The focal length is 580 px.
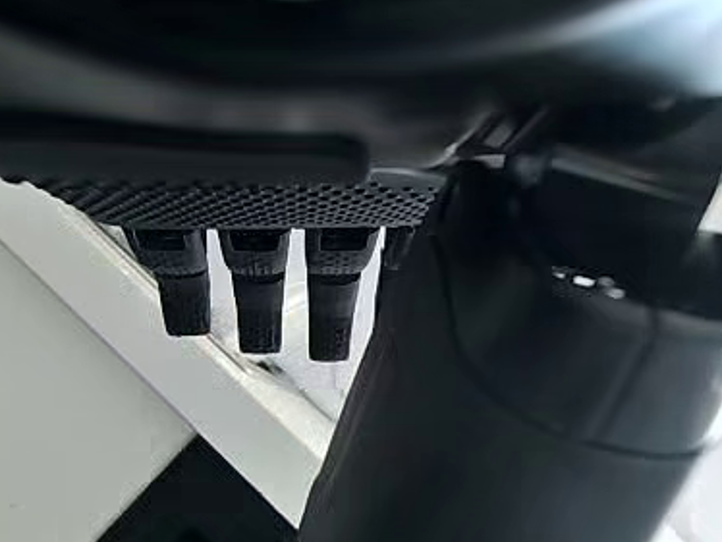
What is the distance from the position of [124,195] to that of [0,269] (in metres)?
0.398

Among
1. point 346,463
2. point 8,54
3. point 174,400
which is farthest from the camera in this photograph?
point 174,400

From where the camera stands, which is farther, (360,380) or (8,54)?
(360,380)

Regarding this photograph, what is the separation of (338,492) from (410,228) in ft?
0.220

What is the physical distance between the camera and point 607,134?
58 millimetres

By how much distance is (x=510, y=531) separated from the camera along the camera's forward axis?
0.208 ft

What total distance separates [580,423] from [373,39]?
4.0 centimetres

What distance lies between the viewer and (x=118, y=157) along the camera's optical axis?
59mm

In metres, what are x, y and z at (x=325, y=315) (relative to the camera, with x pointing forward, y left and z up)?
(0.181, 0.012, -0.014)

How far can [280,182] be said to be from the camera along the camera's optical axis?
0.067 metres

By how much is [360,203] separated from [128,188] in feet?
0.116

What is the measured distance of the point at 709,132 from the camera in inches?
2.28

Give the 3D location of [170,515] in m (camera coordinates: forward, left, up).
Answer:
(0.373, 0.129, -0.166)

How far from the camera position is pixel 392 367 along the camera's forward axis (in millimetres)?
67

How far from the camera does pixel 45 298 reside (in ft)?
1.337

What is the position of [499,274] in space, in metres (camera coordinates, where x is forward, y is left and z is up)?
(0.058, -0.013, -0.001)

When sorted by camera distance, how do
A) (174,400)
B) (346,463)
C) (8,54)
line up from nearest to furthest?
1. (8,54)
2. (346,463)
3. (174,400)

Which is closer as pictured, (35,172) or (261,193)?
(35,172)

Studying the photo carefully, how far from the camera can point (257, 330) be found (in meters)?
0.196

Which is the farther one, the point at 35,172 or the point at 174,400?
the point at 174,400

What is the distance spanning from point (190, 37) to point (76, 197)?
1.90 inches

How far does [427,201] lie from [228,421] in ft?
0.971

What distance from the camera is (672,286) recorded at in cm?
5.6
